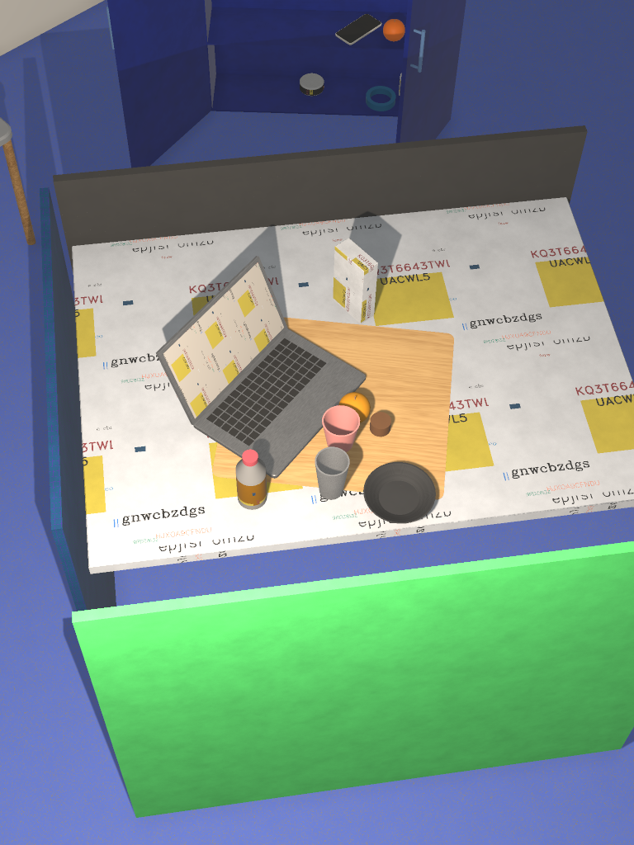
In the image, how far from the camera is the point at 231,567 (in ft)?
11.023

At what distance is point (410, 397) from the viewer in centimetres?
264.7

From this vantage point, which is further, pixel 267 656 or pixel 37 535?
pixel 37 535

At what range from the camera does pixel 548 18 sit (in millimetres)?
4675

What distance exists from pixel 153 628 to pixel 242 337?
70.3cm

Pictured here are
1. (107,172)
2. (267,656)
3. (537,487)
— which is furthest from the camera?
(107,172)

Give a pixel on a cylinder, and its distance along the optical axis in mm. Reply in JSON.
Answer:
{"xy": [380, 424], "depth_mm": 2574}

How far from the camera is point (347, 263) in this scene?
104.53 inches

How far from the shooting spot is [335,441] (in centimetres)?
251.7

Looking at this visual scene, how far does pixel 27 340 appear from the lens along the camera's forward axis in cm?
378.4

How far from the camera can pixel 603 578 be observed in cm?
229.2

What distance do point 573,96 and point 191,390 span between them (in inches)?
96.46

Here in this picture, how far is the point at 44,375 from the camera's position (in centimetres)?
371.0

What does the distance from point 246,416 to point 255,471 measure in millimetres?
230

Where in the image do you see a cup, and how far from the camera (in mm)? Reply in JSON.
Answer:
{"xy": [331, 471], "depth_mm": 2504}

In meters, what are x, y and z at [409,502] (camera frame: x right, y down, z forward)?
(0.181, 0.158, 2.496)

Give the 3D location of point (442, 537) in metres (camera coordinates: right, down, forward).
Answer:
(0.339, 0.310, 3.420)

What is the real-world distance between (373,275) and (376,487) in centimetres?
45.8

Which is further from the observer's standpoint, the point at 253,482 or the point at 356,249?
the point at 356,249
